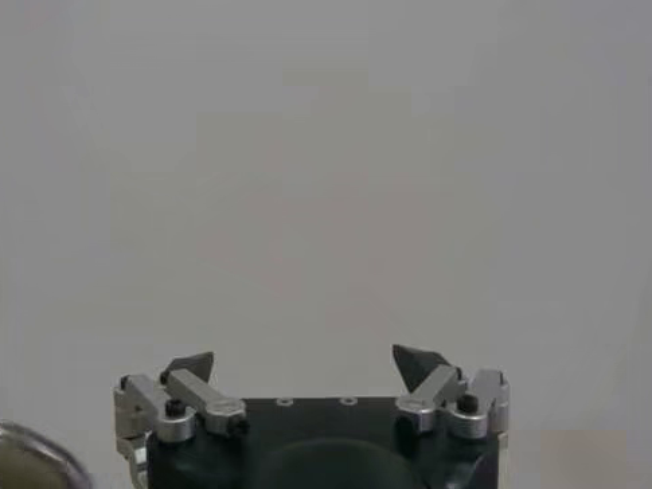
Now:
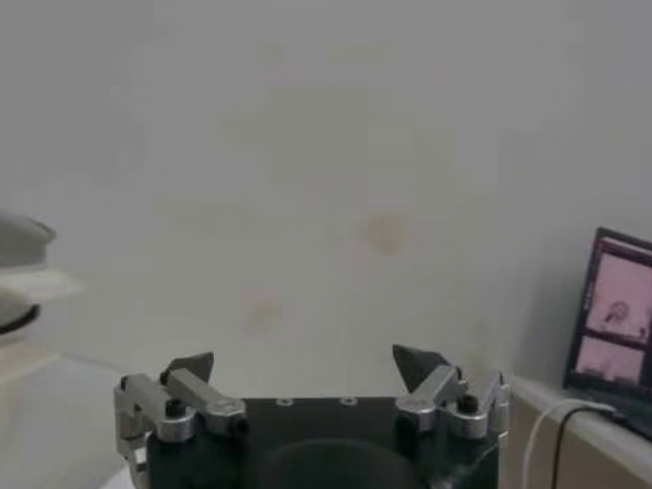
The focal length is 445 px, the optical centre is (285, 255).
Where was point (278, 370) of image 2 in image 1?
out of view
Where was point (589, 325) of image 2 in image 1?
out of view
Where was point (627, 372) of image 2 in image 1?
out of view
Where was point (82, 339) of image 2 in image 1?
out of view
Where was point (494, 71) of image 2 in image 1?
out of view
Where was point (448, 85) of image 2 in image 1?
out of view
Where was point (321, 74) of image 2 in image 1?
[458, 228]
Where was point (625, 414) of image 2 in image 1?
out of view
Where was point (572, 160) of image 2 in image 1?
out of view
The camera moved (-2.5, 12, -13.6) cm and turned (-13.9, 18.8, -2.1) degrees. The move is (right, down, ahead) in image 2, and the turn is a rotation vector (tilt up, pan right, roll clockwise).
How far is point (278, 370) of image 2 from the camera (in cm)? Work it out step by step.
In image 1: out of view, so can't triangulate
Depth by eye ~ 72.1 cm
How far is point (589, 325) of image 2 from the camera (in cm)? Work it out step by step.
In image 1: out of view, so can't triangulate
Depth by eye ~ 66.7 cm
